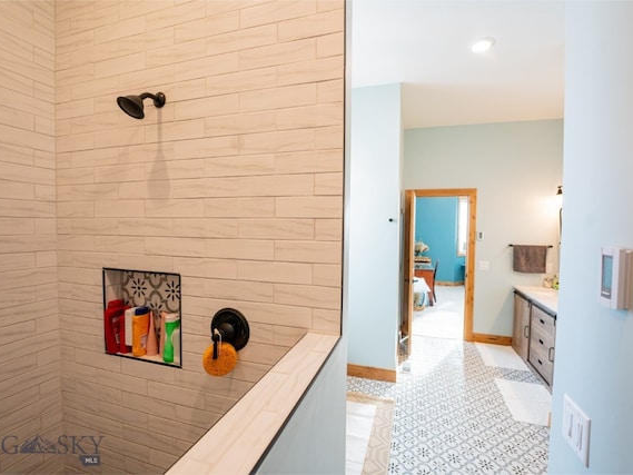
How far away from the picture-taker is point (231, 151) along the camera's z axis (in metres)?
1.17

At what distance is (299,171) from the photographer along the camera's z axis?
42.7 inches

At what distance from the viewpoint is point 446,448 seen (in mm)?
2033

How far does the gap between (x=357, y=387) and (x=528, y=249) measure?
9.55ft

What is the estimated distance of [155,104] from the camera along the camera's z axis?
1.26m

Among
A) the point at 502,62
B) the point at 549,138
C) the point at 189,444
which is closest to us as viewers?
the point at 189,444

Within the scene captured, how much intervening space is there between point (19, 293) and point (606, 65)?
7.68 feet

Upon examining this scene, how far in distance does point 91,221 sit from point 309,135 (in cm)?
118

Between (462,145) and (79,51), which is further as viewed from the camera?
(462,145)

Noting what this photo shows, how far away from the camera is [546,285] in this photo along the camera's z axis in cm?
363

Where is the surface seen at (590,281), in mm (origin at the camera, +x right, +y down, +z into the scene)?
(738, 120, 743)

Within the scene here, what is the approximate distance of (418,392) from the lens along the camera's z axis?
2.75 meters

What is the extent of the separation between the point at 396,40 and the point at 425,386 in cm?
312

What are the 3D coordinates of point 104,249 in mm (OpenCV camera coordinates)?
(-1036, 60, 1420)

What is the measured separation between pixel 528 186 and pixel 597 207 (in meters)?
3.75

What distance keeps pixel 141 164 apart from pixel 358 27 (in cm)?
174

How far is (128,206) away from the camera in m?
1.35

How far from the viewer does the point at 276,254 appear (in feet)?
3.71

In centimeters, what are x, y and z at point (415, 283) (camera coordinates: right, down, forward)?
(184, 84, 521)

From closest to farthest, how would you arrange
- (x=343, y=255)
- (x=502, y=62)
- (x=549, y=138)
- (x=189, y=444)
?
(x=343, y=255)
(x=189, y=444)
(x=502, y=62)
(x=549, y=138)

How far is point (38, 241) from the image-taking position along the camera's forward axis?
1.45 metres

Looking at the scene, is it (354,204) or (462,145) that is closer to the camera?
(354,204)
